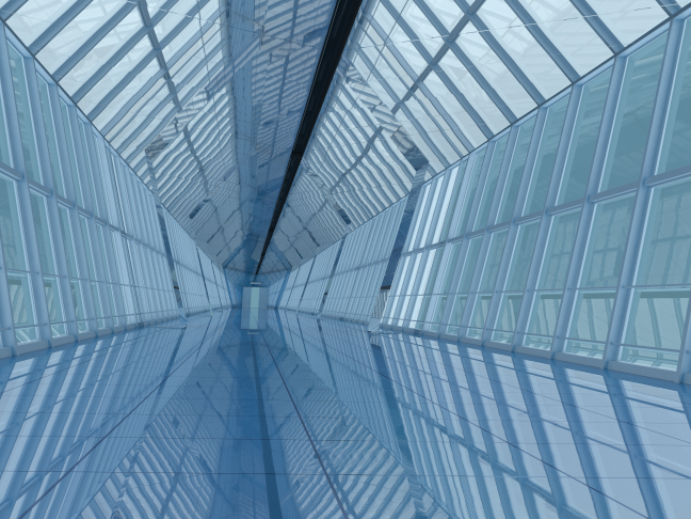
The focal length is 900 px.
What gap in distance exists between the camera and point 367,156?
21.1 m

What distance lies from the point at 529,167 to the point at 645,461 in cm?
1370

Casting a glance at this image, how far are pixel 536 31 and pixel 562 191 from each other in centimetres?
2160

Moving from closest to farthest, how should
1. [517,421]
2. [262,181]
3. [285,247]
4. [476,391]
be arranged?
[517,421] < [476,391] < [262,181] < [285,247]

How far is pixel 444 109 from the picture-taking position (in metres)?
16.4

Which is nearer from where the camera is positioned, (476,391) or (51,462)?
(51,462)

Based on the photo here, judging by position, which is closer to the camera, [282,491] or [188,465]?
[282,491]

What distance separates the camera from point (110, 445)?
4.61 meters

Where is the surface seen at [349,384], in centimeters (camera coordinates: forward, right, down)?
(833, 3, 100)

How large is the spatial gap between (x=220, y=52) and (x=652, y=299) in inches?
901

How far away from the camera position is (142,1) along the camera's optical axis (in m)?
10.4

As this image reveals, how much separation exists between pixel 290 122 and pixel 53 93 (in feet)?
15.8

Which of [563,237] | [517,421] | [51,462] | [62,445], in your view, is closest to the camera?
[51,462]

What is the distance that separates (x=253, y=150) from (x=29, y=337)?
8023 millimetres

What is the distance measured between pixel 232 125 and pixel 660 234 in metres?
19.9

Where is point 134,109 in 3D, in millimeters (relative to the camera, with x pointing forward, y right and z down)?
(17945, -4196, -2901)

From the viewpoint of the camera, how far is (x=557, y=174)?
51.9 feet

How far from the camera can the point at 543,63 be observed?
13.7 meters

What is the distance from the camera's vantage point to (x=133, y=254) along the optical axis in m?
23.4

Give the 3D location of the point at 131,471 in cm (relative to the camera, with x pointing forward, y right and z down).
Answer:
(397, -84, 79)

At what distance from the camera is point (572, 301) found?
13.7 metres

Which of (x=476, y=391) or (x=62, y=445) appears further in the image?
(x=476, y=391)

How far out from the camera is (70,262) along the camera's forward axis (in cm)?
2695
